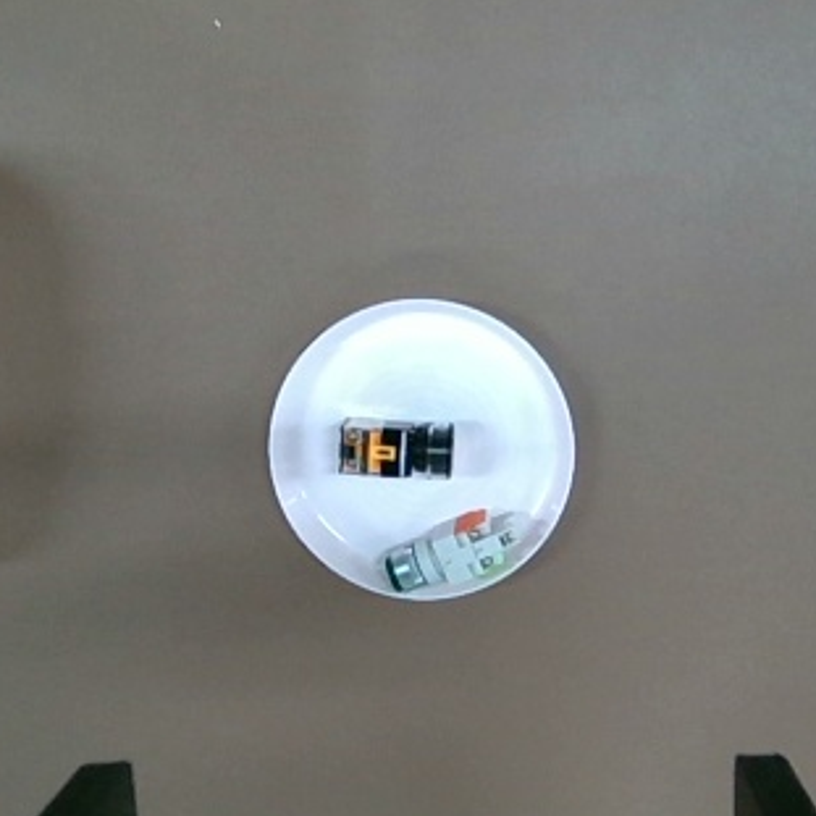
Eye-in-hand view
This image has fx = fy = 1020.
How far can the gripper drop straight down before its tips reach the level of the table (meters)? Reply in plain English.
I'd estimate 0.464 meters.
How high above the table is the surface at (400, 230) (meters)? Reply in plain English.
It's 0.000 meters up.
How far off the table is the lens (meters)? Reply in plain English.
It's 0.616 meters up.
